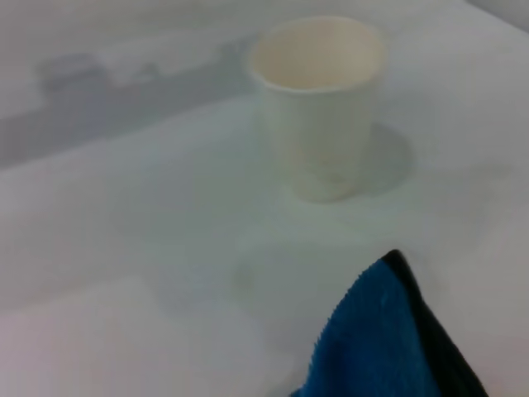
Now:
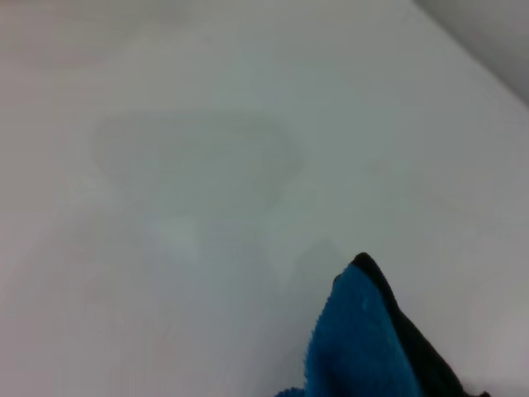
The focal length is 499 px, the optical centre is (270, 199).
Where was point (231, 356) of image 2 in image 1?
out of view
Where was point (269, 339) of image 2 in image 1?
out of view
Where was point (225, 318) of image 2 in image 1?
out of view
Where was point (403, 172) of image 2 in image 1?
out of view
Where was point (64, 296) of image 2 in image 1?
out of view
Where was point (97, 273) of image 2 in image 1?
out of view
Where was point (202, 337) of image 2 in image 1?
out of view
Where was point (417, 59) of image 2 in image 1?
out of view
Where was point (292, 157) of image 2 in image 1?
out of view
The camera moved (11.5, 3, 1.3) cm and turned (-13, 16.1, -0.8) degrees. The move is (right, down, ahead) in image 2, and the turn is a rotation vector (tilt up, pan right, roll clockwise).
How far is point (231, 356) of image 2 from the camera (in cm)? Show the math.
Match in image 1: out of view, so can't triangulate
Depth by eye ≈ 21.2 cm
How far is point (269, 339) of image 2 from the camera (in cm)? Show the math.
Match in image 1: out of view, so can't triangulate
Depth by eye ≈ 21.8 cm
